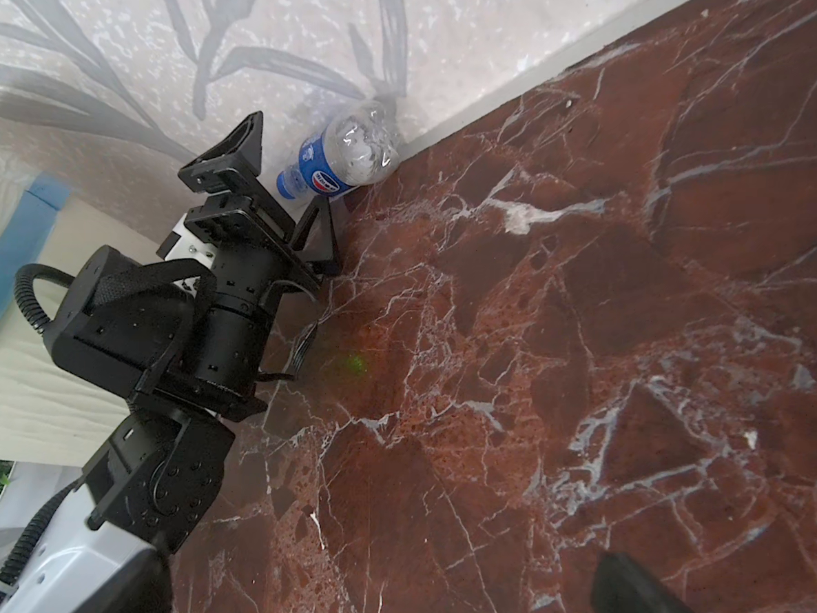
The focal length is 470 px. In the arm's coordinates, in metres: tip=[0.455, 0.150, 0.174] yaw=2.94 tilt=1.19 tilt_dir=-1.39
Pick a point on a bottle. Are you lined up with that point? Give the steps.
Bottle: pixel (348, 154)
Going straight down, the gripper lands at: (633, 595)
Error right in the picture ≈ -0.123 m
Error up in the picture ≈ 0.307 m
Picture right, in the arm's axes = (cos(yaw), sin(yaw)) = (cos(2.94), sin(2.94)) = (-0.980, 0.200)
Picture up, in the arm's axes = (-sin(yaw), cos(yaw)) = (-0.200, -0.980)
Move = error right × picture right + error up × picture up = -0.123 × (-0.980, 0.200) + 0.307 × (-0.200, -0.980) = (0.059, -0.325) m
Goal = tip + move = (0.455, 0.150) + (0.059, -0.325) = (0.514, -0.175) m
Length of the move = √(0.059² + (-0.325)²) = 0.330 m
Lined up (within 0.02 m)? 0.330 ≥ 0.02, so no
